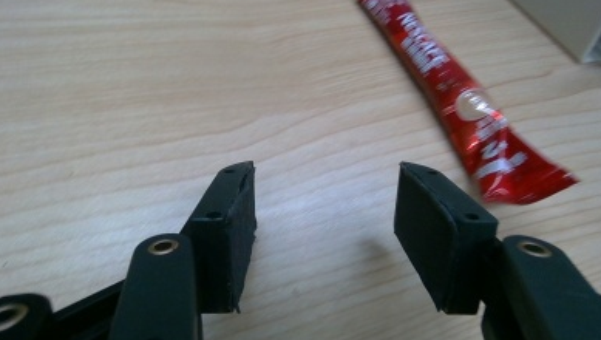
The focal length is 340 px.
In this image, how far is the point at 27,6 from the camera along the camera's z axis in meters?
0.166

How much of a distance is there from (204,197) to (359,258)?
61 millimetres

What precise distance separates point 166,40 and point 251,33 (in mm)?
42

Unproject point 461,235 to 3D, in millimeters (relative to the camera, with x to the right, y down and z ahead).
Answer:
(33, 13, 69)

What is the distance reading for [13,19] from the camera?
0.160 m

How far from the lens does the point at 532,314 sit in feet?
0.171

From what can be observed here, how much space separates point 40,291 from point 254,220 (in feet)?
0.221

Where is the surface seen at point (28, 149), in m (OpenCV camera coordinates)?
(-0.103, -0.008, 0.124)

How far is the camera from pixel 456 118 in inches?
5.52

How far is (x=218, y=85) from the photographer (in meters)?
0.150

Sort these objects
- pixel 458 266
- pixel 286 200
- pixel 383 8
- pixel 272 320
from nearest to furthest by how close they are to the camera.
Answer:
pixel 458 266, pixel 272 320, pixel 286 200, pixel 383 8

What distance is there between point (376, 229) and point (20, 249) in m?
0.118

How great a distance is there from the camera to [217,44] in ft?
0.538

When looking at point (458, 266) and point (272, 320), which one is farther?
point (272, 320)

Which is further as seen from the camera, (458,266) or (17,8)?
(17,8)

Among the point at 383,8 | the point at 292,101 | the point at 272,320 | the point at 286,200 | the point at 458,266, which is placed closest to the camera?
the point at 458,266

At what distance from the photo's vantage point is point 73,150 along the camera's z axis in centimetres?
12.5

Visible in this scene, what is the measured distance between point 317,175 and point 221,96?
5.6 centimetres

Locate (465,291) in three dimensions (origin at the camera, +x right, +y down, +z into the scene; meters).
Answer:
(0.036, 0.026, 0.073)

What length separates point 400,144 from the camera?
143 millimetres

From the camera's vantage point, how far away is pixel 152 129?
134mm

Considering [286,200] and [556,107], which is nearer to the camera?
[286,200]
